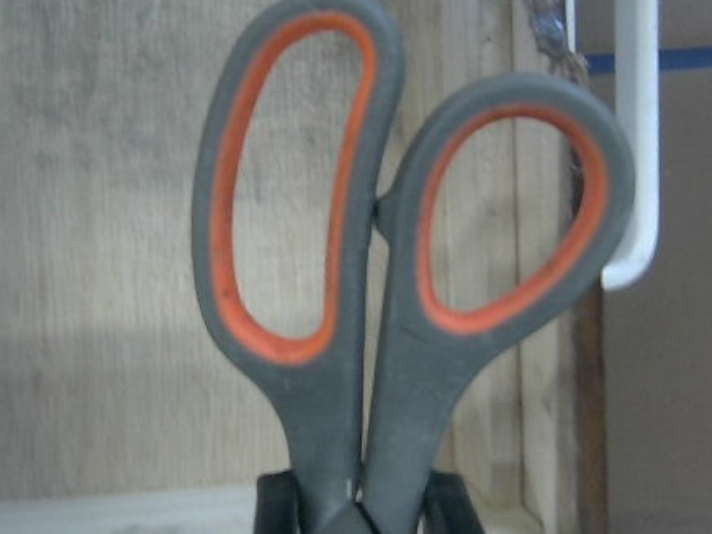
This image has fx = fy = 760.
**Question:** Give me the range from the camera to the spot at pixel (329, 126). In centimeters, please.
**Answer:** 25.5 centimeters

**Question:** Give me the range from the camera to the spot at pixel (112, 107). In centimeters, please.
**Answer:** 24.0 centimeters

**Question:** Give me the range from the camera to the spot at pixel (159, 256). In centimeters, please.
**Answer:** 24.7 centimeters

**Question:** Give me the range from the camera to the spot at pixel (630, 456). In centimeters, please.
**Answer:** 38.4 centimeters

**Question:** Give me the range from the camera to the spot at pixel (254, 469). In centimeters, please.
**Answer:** 25.8 centimeters

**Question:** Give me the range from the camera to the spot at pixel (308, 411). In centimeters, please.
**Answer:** 14.8 centimeters

